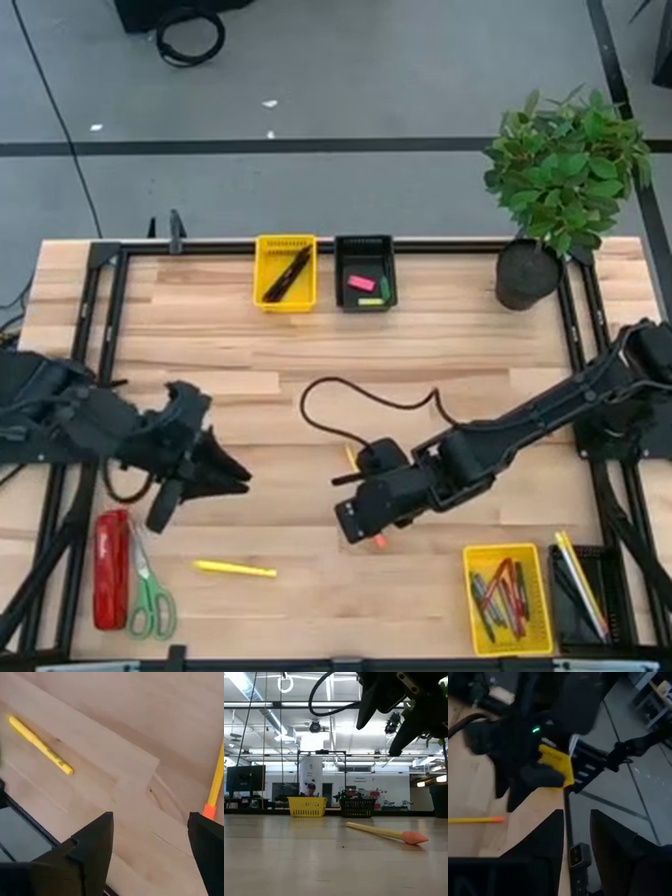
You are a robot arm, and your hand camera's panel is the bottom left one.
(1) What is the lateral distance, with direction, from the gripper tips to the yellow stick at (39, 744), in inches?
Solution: Left 5.5 inches.
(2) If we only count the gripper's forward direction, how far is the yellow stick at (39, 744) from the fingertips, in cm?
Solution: 17.9 centimeters.
